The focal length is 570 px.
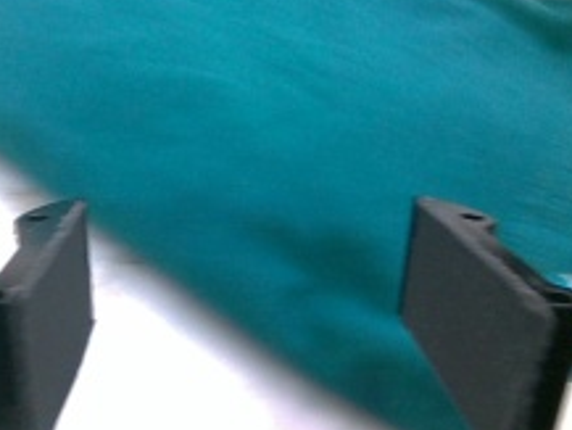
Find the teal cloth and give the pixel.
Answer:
(272, 117)

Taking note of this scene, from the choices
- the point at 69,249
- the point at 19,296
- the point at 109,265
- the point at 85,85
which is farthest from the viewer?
the point at 85,85

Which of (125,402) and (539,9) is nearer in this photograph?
(125,402)

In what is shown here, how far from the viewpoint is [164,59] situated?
0.619 ft

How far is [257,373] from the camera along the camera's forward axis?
0.146 metres

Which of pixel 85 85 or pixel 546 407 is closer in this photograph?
pixel 546 407

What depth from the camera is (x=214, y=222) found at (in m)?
0.165

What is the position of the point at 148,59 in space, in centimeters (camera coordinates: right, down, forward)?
(-4.6, -5.2, 18.7)

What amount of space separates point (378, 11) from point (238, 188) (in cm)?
10.8

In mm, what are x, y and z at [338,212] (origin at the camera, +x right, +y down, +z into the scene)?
(15, -1, 175)

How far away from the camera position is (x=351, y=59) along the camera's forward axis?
21.5cm

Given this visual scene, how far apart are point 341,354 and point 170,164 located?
7.4cm

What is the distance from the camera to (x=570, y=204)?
201 millimetres

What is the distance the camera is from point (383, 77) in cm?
21.2

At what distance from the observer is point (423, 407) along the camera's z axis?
145 millimetres

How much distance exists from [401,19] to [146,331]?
160 mm

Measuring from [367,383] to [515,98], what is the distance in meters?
0.129

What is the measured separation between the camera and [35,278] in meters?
0.075
